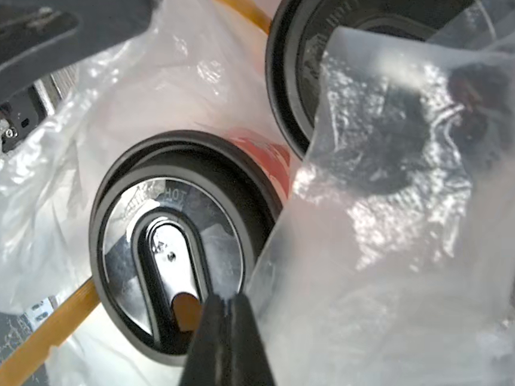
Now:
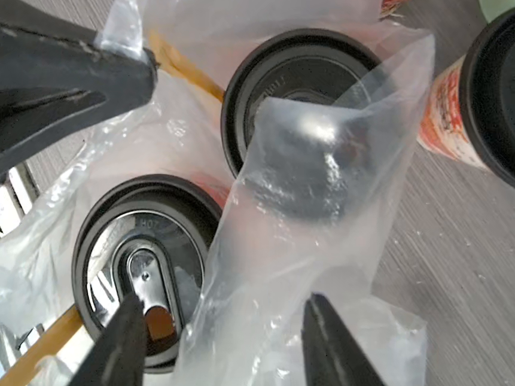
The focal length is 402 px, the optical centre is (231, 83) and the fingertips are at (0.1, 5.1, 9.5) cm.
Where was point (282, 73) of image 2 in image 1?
out of view
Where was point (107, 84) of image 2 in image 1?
out of view
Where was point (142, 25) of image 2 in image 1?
out of view
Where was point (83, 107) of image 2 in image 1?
[49, 36]
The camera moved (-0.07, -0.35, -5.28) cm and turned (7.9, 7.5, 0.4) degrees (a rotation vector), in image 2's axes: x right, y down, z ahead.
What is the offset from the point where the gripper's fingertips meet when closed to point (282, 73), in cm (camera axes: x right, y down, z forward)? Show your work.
In image 1: out of view, so can't triangulate
Estimated depth ≈ 17.2 cm
Right of the camera = (x - centre x) * depth / focal length = (282 - 231) * 17.2 / 402 = 2.2 cm
Down from the camera = (y - centre y) * depth / focal length = (73 - 83) * 17.2 / 402 = -0.4 cm
Offset = (right, down, depth) - fingertips = (2.2, -0.4, 17.2) - (0.1, 5.1, 9.5) = (2.1, -5.5, 7.7) cm
Would closing now pinch that exact spot? no
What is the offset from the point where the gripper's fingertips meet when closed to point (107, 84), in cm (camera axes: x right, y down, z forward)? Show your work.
In image 1: out of view, so can't triangulate
Estimated depth ≈ 12.4 cm
Right of the camera = (x - centre x) * depth / focal length = (107 - 231) * 12.4 / 402 = -3.8 cm
Down from the camera = (y - centre y) * depth / focal length = (84 - 83) * 12.4 / 402 = 0.0 cm
Offset = (right, down, depth) - fingertips = (-3.8, 0.0, 12.4) - (0.1, 5.1, 9.5) = (-3.9, -5.1, 2.9) cm
Would closing now pinch that exact spot? no
